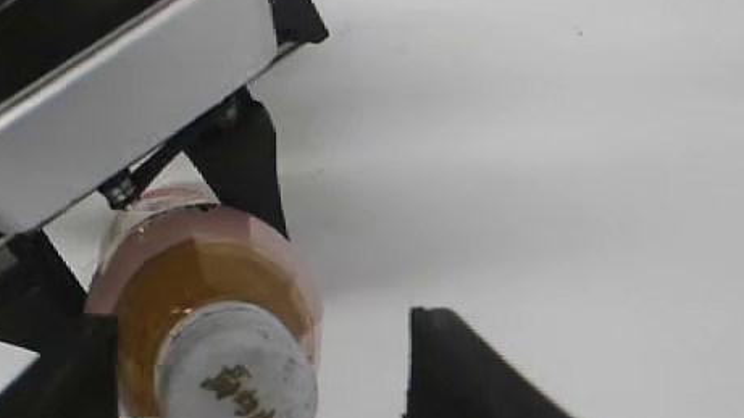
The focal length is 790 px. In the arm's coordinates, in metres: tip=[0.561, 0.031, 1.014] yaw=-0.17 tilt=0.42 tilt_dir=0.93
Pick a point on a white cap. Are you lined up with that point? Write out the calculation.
White cap: at (238, 392)
Going straight down, the gripper lands at: (266, 368)
Offset right in the picture ~ -0.005 m
Offset up in the picture ~ -0.003 m
Picture right, in the arm's axes = (cos(yaw), sin(yaw)) = (cos(-0.17), sin(-0.17)) = (0.986, -0.169)
Picture up, in the arm's axes = (-sin(yaw), cos(yaw)) = (0.169, 0.986)
Move = offset right * picture right + offset up * picture up = -0.005 * (0.986, -0.169) + (-0.003) * (0.169, 0.986) = (-0.005, -0.002) m
New position = tip + move = (0.561, 0.031) + (-0.005, -0.002) = (0.556, 0.029) m
Distance to move = sqrt((-0.005)**2 + (-0.002)**2) = 0.005 m
Lined up (within 0.02 m)? 0.005 < 0.02, so yes
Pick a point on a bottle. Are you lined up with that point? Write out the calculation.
Bottle: at (167, 284)
Going straight down, the gripper lands at: (266, 368)
Offset right in the picture ~ -0.012 m
Offset up in the picture ~ 0.009 m
Picture right, in the arm's axes = (cos(yaw), sin(yaw)) = (cos(-0.17), sin(-0.17)) = (0.986, -0.169)
Picture up, in the arm's axes = (-sin(yaw), cos(yaw)) = (0.169, 0.986)
Move = offset right * picture right + offset up * picture up = -0.012 * (0.986, -0.169) + 0.009 * (0.169, 0.986) = (-0.010, 0.011) m
New position = tip + move = (0.561, 0.031) + (-0.010, 0.011) = (0.551, 0.042) m
Distance to move = sqrt((-0.010)**2 + 0.011**2) = 0.015 m
Lined up (within 0.02 m)? 0.015 < 0.02, so yes
